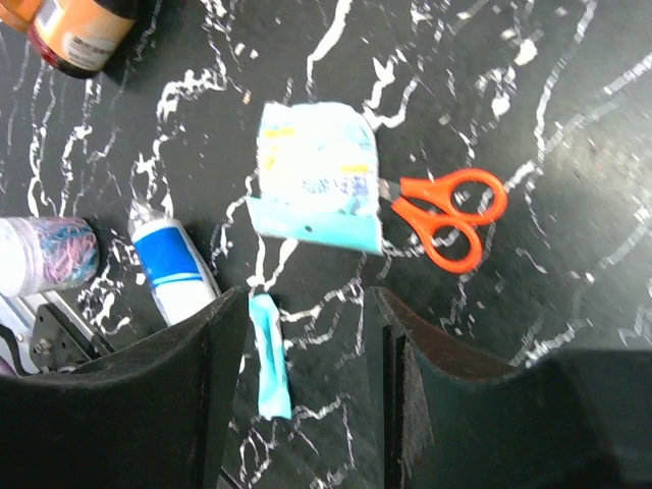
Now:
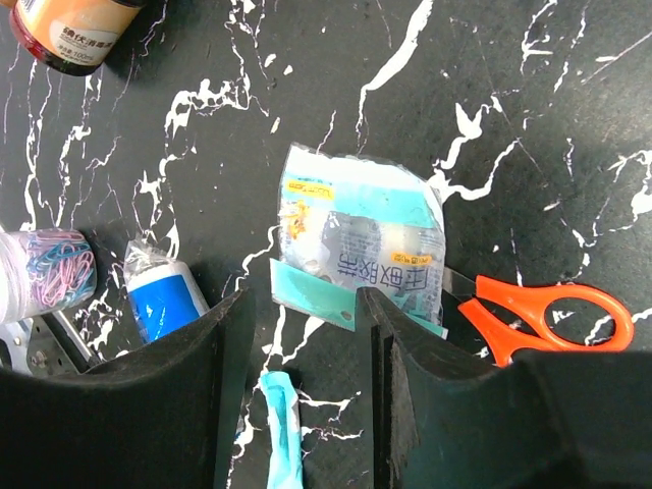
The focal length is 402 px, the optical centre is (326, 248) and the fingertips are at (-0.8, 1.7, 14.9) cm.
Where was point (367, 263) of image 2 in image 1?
[323, 180]
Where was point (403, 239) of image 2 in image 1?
[348, 156]
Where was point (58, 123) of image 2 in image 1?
[61, 127]
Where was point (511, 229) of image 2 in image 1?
[421, 141]
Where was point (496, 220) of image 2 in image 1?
[410, 137]
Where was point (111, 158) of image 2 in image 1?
[111, 149]
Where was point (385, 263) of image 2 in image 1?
[335, 176]
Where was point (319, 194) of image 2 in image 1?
[283, 136]
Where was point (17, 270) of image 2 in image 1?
[32, 244]
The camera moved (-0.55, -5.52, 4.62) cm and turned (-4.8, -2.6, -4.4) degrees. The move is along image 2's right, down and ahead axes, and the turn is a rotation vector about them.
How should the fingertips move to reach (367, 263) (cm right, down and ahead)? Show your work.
In image 1: (323, 180)
Lens distortion: small
With the camera's turn undone = (323, 180) rotated by (4.8, 2.6, 4.4) degrees = (348, 145)
Disparity in y = 145 − 263 = -118 px
Pixels from centre = 145 − 248 = -103 px
Depth = (focal length × move down − pixels from centre × move ahead) / disparity = (402 × (-5.52) − (-103) × 4.62) / (-118) = (-2219.04 − (-475.86)) / (-118) = -1743.18 / (-118) = 14.8 cm
Right of the camera = (x − centre x) × depth / focal length = (367 − 326) × 14.8 / 402 = 1.5 cm
Down from the camera = (y − centre y) × depth / focal length = (263 − 248) × 14.8 / 402 = 0.6 cm
Offset = (right, down, depth) − fingertips = (1.5, 0.6, 14.8) − (-0.8, 1.7, 14.9) = (2.3, -1.1, -0.1) cm
Would the fingertips close on that exact spot? maybe
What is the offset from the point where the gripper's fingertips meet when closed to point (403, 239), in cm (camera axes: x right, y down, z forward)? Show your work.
In image 1: (348, 156)
Lens distortion: small
With the camera's turn undone = (348, 156) rotated by (4.8, 2.6, 4.4) degrees = (376, 122)
Disparity in y = 122 − 239 = -117 px
Pixels from centre = 122 − 248 = -126 px
Depth = (focal length × move down − pixels from centre × move ahead) / disparity = (402 × (-5.52) − (-126) × 4.62) / (-117) = (-2219.04 − (-582.12)) / (-117) = -1636.92 / (-117) = 14.0 cm
Right of the camera = (x − centre x) × depth / focal length = (403 − 326) × 14.0 / 402 = 2.7 cm
Down from the camera = (y − centre y) × depth / focal length = (239 − 248) × 14.0 / 402 = -0.3 cm
Offset = (right, down, depth) − fingertips = (2.7, -0.3, 14.0) − (-0.8, 1.7, 14.9) = (3.5, -2.0, -0.9) cm
Would the fingertips close on that exact spot? no
